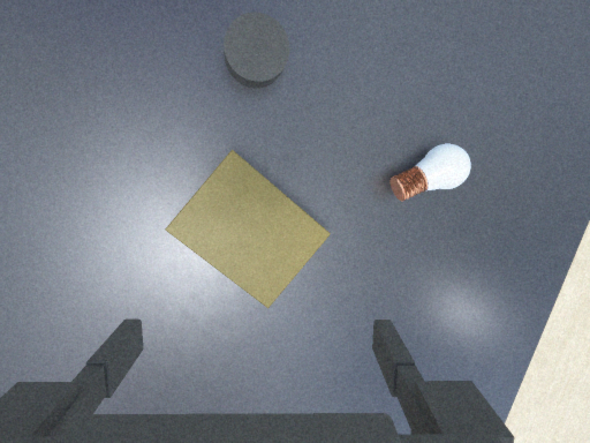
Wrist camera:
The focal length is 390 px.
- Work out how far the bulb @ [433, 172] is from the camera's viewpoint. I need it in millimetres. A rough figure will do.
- 355 millimetres.
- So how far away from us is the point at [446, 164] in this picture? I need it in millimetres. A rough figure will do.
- 351 millimetres.
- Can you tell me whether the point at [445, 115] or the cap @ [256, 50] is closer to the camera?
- The cap @ [256, 50].
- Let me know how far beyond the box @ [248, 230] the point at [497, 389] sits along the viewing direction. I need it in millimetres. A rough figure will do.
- 93 millimetres.
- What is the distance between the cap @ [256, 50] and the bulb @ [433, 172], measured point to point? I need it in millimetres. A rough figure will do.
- 190 millimetres.
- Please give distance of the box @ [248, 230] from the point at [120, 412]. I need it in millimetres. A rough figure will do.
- 219 millimetres.
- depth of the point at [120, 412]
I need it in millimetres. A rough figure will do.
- 374 millimetres.
